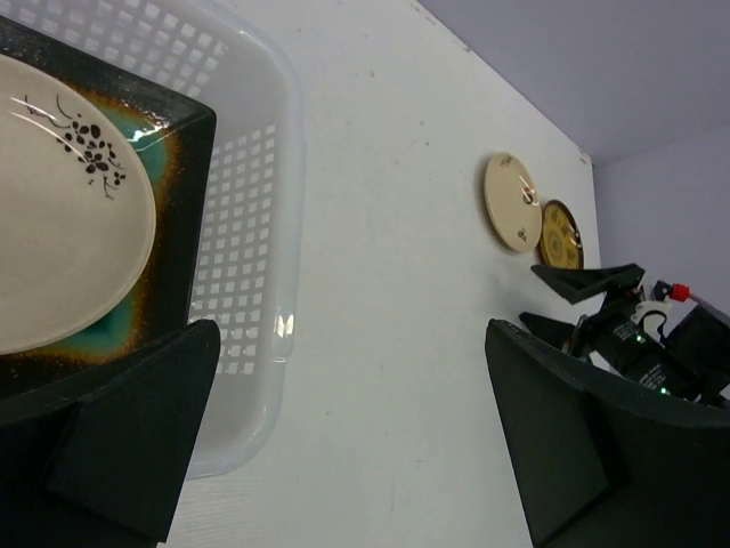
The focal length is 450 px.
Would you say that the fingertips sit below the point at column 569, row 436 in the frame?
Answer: No.
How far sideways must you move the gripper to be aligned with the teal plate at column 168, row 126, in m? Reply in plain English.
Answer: To be in line with the teal plate at column 168, row 126, the fingertips should slide 0.125 meters left.
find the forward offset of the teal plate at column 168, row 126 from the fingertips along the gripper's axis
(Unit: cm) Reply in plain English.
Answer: In the gripper's forward direction, the gap from the tips to the teal plate at column 168, row 126 measures 17.9 centimeters.
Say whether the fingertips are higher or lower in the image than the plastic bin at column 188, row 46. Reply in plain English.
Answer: In the image, the fingertips appear lower than the plastic bin at column 188, row 46.
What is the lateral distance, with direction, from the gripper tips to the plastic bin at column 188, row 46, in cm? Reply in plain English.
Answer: The TCP must translate sideways to align with the plastic bin at column 188, row 46, by 10.2 centimeters left.
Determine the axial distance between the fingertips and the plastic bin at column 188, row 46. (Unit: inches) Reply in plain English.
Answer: The forward distance from the fingertips along the gripper's axis to the plastic bin at column 188, row 46 is 7.7 inches.
